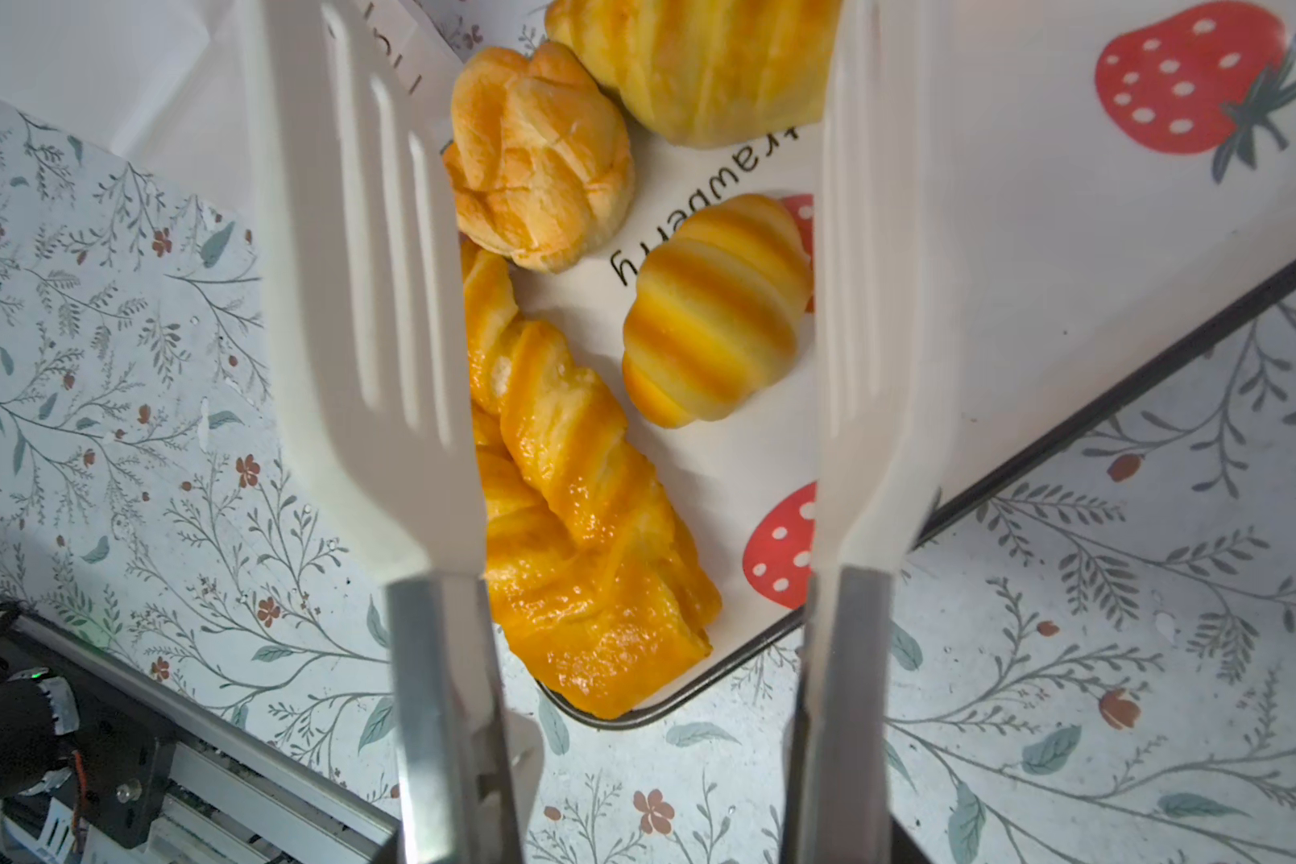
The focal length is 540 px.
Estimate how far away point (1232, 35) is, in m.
0.185
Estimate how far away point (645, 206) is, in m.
0.250
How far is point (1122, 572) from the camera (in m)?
0.193
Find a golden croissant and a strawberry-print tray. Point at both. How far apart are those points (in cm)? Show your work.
Golden croissant: at (723, 287), depth ≈ 18.6 cm
Strawberry-print tray: at (1169, 152), depth ≈ 19.2 cm
Difference in the image plane ≈ 16.7 cm
Depth difference = 19.2 - 18.6 = 0.6 cm
Total distance = √(difference in the image plane² + depth difference²) = √(16.7² + 0.6²) = 16.7 cm
